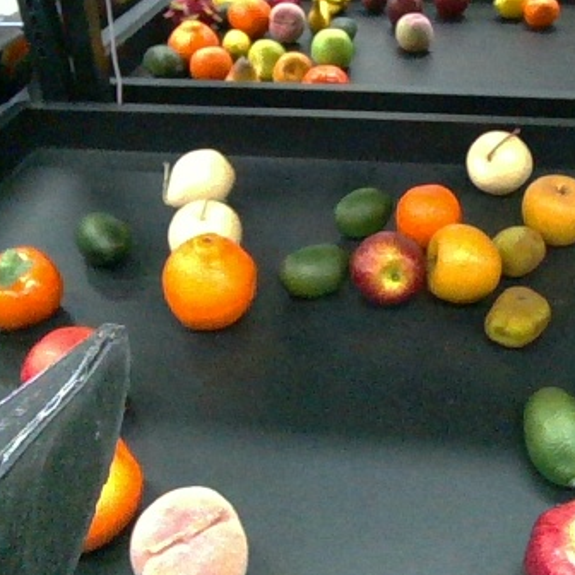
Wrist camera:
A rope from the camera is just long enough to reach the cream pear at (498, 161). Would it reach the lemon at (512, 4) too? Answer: No.
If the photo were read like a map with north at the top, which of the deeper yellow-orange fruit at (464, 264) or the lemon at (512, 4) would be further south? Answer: The deeper yellow-orange fruit.
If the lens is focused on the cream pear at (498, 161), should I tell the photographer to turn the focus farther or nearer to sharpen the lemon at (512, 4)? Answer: Farther.
